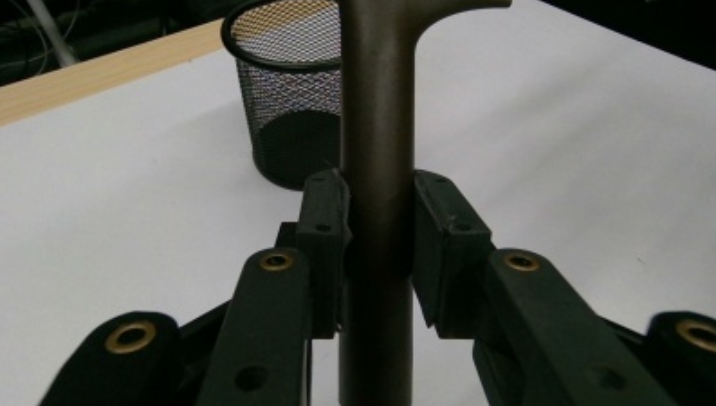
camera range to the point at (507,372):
7.1 centimeters
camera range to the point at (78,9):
149.9 centimeters
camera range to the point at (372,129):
9.6 centimeters
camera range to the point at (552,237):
25.8 centimeters
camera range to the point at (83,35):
154.9 centimeters
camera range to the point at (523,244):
25.3 centimeters
